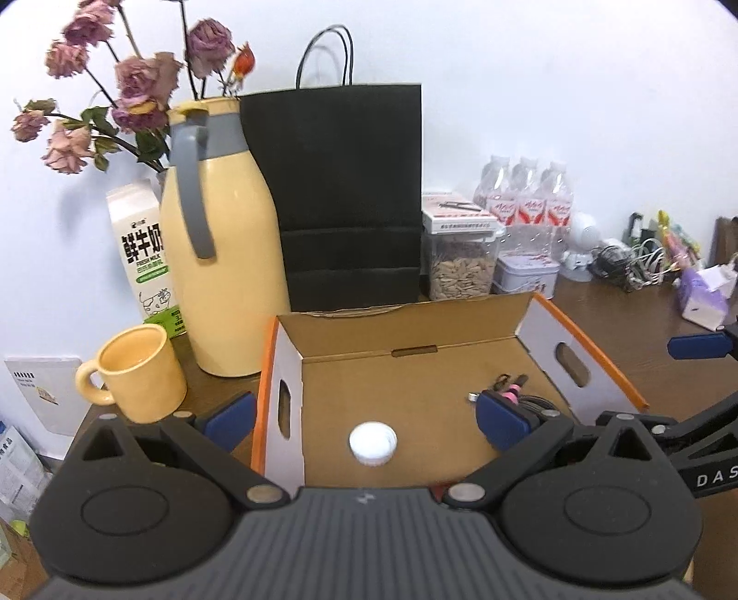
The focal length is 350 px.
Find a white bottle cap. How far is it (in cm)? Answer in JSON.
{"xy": [372, 444], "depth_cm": 28.4}
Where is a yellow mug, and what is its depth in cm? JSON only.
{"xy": [139, 374], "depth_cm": 28.8}
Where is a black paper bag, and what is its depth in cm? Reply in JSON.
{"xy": [346, 199], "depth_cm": 45.0}
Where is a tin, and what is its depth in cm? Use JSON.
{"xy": [526, 275], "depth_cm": 50.4}
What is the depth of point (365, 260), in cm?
49.1
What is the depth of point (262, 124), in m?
0.392
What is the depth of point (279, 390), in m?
0.302
